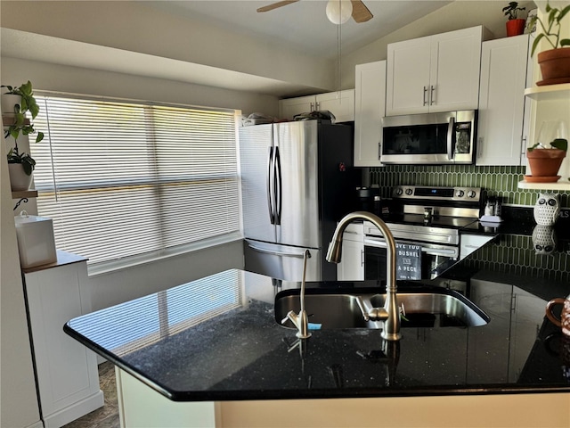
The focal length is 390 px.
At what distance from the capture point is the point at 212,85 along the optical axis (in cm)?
374

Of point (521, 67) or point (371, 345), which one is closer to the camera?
point (371, 345)

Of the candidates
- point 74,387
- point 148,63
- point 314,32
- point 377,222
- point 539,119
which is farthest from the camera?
point 314,32

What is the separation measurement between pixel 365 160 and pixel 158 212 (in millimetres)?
2002

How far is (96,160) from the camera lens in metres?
3.02

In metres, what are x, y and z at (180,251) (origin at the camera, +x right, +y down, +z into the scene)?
(-0.98, 0.35, 3.68)

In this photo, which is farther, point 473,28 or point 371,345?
point 473,28

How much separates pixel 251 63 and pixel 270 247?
174 centimetres

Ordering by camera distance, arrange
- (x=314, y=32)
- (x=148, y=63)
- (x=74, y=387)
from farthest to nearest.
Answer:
(x=314, y=32) > (x=148, y=63) > (x=74, y=387)

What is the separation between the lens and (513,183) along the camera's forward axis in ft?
11.1

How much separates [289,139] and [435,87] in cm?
133

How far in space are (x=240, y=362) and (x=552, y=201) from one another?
296cm

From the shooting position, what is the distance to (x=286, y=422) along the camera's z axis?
113 centimetres

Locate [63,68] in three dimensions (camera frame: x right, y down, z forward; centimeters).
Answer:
(-158, -104, 280)

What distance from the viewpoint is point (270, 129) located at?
148 inches

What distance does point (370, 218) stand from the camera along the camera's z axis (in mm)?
1218

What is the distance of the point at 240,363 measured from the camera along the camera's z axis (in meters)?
1.12

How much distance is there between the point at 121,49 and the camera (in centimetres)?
250

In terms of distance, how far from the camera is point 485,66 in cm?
308

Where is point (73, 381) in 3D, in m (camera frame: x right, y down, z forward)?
(-1.27, 1.00, 2.35)

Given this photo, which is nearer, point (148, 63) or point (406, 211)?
point (148, 63)

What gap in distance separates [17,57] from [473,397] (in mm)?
3104

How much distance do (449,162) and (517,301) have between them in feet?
6.58
